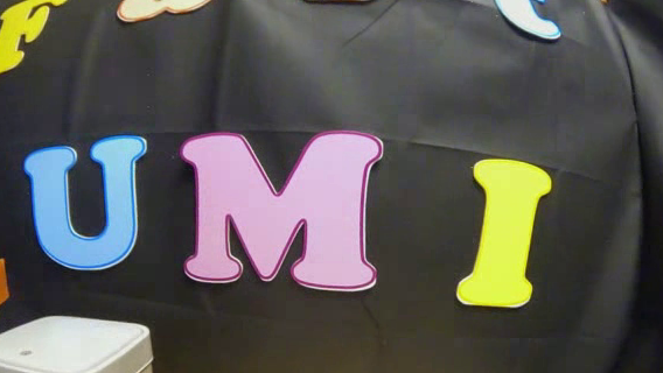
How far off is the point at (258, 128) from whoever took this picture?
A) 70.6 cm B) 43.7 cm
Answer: A
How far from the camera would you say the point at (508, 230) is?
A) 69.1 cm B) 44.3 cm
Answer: A
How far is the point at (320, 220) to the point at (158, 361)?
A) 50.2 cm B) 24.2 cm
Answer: A
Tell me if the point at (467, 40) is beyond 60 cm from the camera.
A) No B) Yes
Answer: B
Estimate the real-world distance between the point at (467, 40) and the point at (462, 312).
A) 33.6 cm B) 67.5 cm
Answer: B
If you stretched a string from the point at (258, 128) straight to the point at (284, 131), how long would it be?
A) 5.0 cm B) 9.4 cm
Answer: A
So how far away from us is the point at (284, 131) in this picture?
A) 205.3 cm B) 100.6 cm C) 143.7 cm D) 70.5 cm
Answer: D
